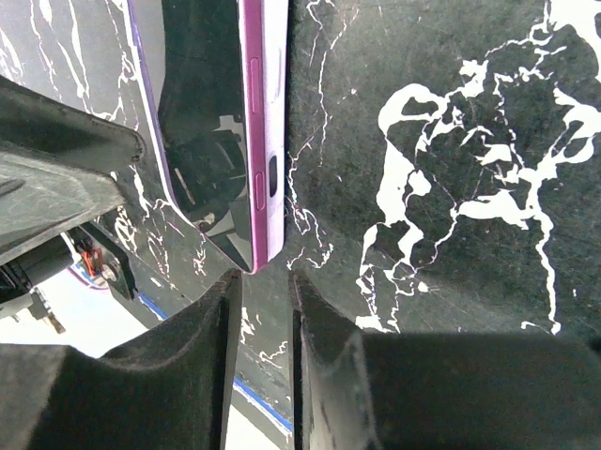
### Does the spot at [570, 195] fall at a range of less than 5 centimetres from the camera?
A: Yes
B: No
B

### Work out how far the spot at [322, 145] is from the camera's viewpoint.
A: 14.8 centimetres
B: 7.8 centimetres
A

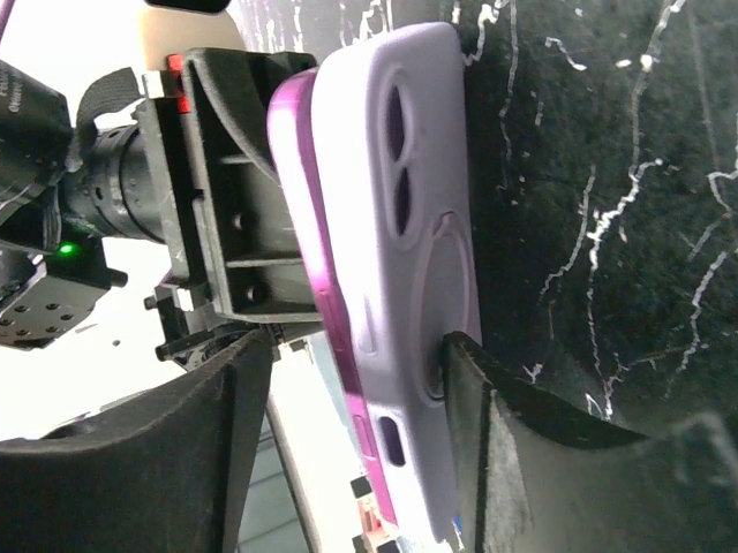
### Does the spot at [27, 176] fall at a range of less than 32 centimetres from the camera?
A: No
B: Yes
B

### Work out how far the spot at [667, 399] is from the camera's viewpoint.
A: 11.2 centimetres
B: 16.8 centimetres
A

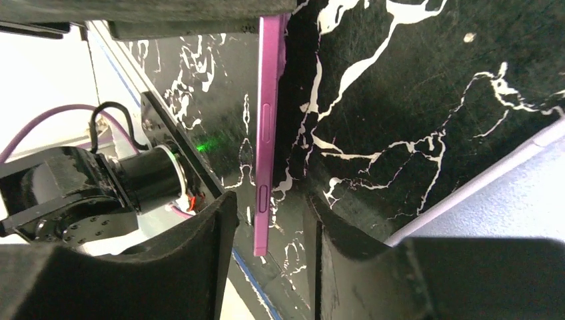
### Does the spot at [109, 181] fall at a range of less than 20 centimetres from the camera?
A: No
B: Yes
A

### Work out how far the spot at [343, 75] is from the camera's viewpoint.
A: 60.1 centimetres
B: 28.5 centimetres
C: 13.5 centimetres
C

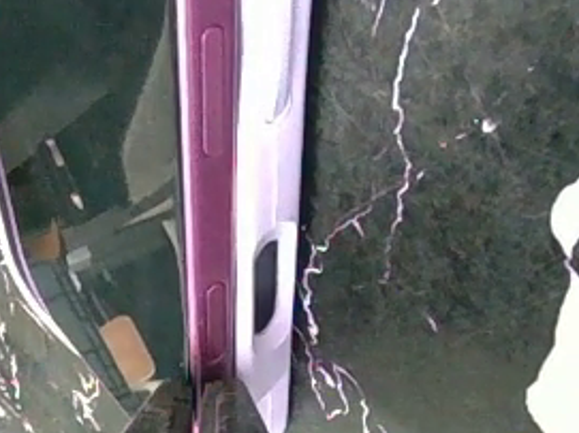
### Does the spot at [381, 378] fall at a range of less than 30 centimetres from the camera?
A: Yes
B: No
A

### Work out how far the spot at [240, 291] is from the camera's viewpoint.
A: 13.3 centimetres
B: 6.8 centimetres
A

